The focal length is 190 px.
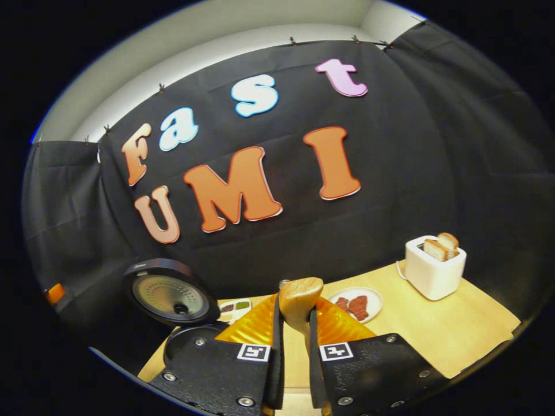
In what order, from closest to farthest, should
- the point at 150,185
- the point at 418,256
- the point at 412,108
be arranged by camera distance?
1. the point at 418,256
2. the point at 412,108
3. the point at 150,185

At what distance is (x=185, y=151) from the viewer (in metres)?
0.704

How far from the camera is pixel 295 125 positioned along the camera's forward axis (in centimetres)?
62.1

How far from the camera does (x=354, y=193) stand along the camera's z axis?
0.632m

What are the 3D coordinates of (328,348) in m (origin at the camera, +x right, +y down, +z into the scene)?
(0.022, 0.073, 0.059)

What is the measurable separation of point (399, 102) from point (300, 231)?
0.782 meters

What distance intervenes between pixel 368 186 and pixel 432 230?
15.96 inches

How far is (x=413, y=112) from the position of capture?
54.8 centimetres

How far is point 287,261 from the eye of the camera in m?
0.712

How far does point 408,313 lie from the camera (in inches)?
13.29

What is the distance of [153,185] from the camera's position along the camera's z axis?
76.1 cm

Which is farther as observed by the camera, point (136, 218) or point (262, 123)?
point (136, 218)

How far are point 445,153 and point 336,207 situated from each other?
2.049 feet

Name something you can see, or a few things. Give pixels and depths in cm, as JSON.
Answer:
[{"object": "plate", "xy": [377, 297], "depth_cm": 45.4}, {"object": "wooden spoon", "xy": [300, 297], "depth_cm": 10.6}, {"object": "divided tray", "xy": [236, 307], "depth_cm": 66.1}, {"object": "white toaster", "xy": [433, 266], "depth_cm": 32.0}]

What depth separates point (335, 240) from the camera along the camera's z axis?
66.9 cm

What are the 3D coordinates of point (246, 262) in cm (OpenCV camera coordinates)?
(-13.3, 26.0, 74.2)

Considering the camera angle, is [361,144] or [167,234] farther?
[167,234]

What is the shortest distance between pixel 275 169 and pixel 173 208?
1.676ft
